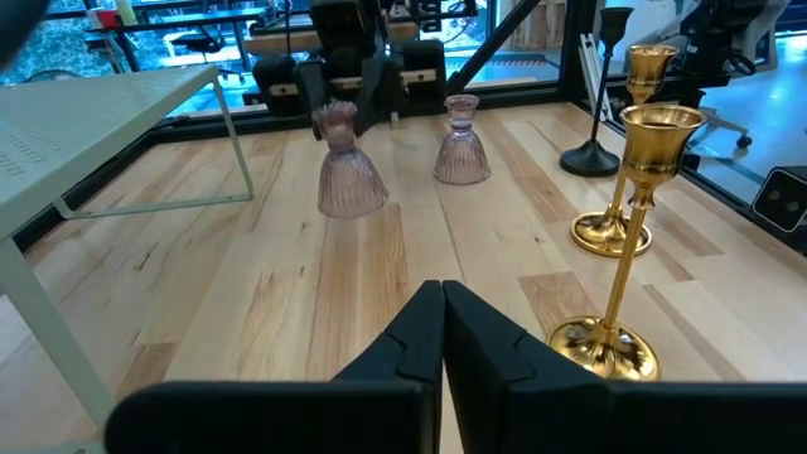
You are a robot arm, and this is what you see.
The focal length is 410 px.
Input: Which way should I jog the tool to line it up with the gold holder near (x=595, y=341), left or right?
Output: That's right.
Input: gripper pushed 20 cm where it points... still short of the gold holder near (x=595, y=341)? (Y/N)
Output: N
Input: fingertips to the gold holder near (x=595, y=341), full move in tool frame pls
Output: Shift 11.2 cm right, 10.1 cm down and 12.6 cm forward.
